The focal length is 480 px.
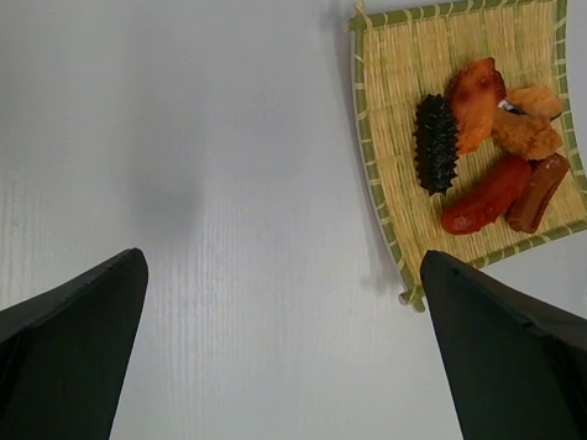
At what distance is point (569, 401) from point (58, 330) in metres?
0.09

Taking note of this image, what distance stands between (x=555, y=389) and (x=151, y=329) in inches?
10.72

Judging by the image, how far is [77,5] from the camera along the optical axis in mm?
279

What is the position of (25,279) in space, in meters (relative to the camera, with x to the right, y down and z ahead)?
(-0.158, 0.035, 0.283)

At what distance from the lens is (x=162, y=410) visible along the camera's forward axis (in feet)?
1.05

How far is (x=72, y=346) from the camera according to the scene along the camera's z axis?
0.10 metres

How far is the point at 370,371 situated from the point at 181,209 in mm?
191

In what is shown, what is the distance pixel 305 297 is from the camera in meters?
0.35

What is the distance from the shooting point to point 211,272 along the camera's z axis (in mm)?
323

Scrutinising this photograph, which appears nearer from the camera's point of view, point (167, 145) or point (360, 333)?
point (167, 145)

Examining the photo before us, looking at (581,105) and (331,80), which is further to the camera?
(581,105)

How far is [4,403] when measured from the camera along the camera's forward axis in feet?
0.25

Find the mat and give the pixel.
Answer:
[391,87]

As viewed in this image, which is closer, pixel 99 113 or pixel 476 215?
pixel 99 113

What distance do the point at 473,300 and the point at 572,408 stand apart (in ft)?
0.13

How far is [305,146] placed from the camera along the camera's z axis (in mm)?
340

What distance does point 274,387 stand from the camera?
1.138 feet

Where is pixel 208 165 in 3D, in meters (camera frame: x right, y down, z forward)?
(-0.056, -0.036, 0.316)

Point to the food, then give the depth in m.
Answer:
[496, 190], 0.371 m
